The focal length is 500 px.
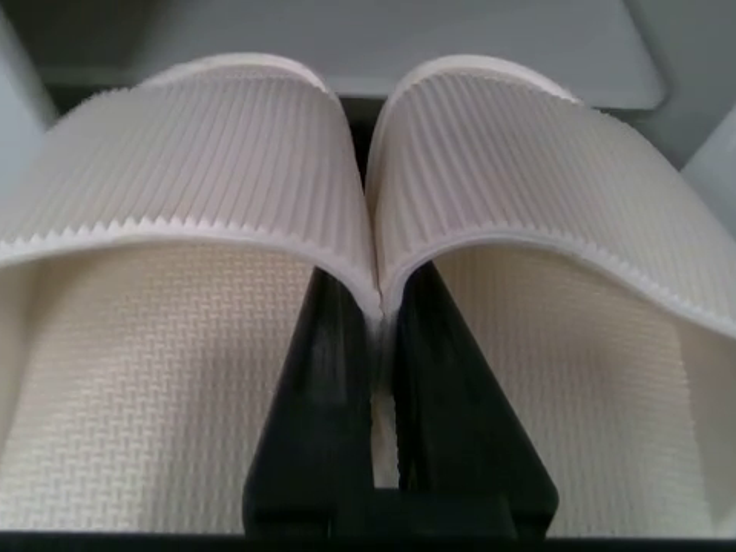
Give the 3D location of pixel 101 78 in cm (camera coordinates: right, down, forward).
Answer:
(-14.5, -10.7, 26.3)

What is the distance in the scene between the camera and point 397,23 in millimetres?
274

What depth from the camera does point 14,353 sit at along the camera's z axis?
0.13m

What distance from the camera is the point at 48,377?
12.8 centimetres

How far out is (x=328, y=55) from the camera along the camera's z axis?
26.1 cm

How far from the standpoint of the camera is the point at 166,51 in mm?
272

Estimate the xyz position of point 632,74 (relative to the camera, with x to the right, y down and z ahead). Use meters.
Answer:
(0.137, -0.106, 0.271)

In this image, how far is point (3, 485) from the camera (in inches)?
4.62

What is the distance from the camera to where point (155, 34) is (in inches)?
10.90

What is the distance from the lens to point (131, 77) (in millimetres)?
267

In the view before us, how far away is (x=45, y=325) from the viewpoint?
5.09 inches

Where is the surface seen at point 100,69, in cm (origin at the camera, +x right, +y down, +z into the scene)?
(-14.6, -11.3, 26.4)
